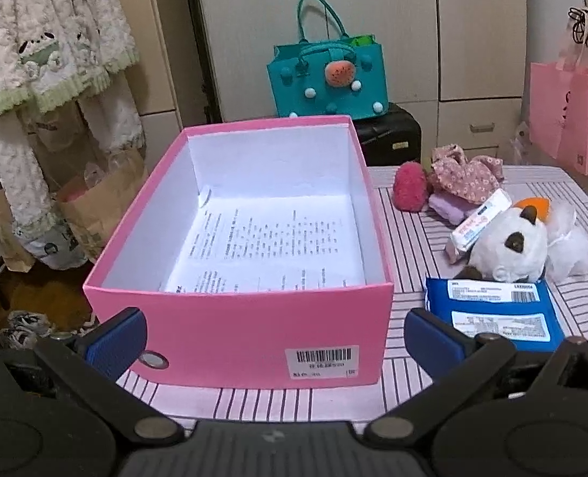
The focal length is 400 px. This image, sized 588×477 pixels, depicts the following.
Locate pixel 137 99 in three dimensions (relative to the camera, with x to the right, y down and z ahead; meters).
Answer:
(-0.531, -0.472, 1.240)

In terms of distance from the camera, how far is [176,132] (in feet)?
4.321

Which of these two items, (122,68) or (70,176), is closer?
(122,68)

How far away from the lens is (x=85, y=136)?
1.266 meters

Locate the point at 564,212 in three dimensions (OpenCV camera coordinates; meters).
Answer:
(0.292, -0.024, 0.362)

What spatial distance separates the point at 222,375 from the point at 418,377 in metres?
0.151

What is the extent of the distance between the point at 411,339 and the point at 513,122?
4.669ft

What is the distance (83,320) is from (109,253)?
1.143m

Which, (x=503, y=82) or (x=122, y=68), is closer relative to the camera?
(x=122, y=68)

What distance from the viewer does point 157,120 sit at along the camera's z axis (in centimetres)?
128.9

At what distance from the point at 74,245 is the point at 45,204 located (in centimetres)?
32.8

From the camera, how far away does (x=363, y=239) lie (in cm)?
37.0

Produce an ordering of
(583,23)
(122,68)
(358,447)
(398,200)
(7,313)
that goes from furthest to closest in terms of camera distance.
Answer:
(7,313)
(122,68)
(583,23)
(398,200)
(358,447)

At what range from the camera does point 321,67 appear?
93.5 cm

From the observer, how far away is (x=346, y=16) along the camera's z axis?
1.028 m

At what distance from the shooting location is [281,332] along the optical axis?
0.252 metres

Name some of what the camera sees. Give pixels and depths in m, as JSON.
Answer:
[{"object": "pink box", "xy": [244, 332], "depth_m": 0.253}]

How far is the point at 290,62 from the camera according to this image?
0.922 m
